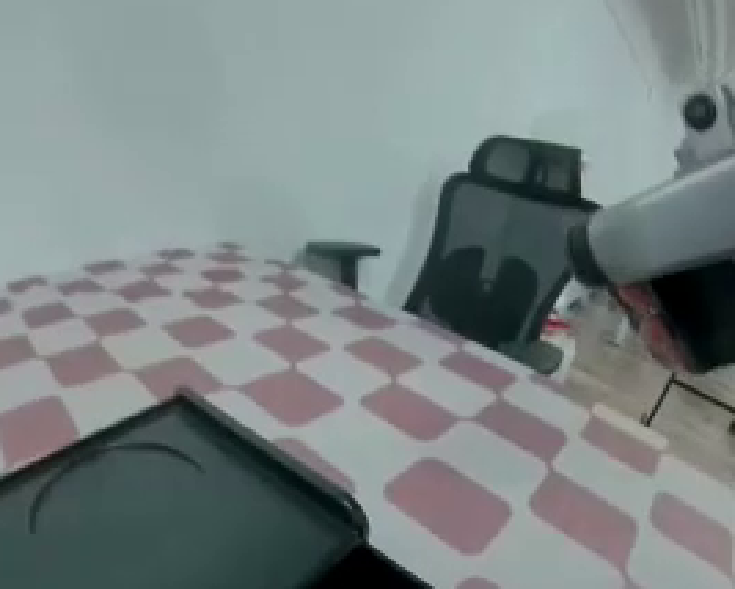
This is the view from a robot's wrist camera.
Along the viewing direction, how far away is the box at pixel (45, 565) in inches?
About 4.4 in
Along the viewing direction, how far away is the spot at pixel (419, 97) in inches?
About 49.6 in
Along the viewing direction, how far away is the spot at pixel (150, 576) in inches?
About 4.7 in
Along the viewing direction, how far away is the spot at pixel (551, 202) in inches?
About 47.4 in
Along the viewing direction, how far away is the spot at pixel (653, 114) in inches?
About 143.4 in
Along the viewing direction, how far away is the spot at pixel (551, 450) in inches?
About 13.7 in
which one closer to camera, the spot at pixel (328, 370) or the spot at pixel (540, 216)?
The spot at pixel (328, 370)
Give me the direct distance from the box at pixel (45, 565) to the spot at pixel (150, 576). (in inches)
About 1.8 in
